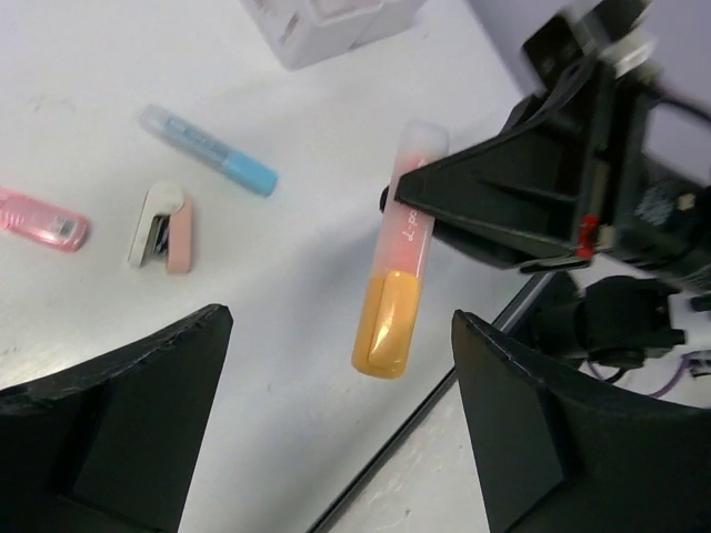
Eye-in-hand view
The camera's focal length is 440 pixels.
In camera coordinates, pixel (174, 451) has a depth of 0.109 metres.
Measured from the camera, the closer of pixel (608, 328) and pixel (207, 404) is pixel (207, 404).
Taking depth into account, pixel (164, 221) and pixel (140, 302) are 0.063 metres apart.
